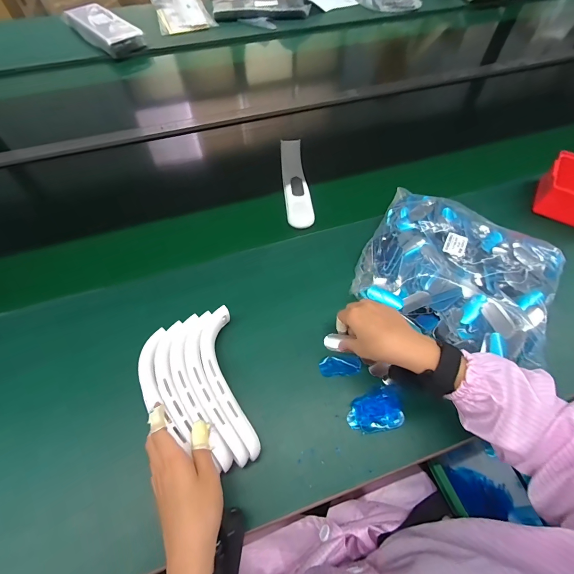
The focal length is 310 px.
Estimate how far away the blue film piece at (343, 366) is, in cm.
45.2
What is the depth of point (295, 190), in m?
0.598
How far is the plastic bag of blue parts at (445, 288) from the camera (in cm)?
50.5
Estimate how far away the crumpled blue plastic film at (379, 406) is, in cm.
41.6
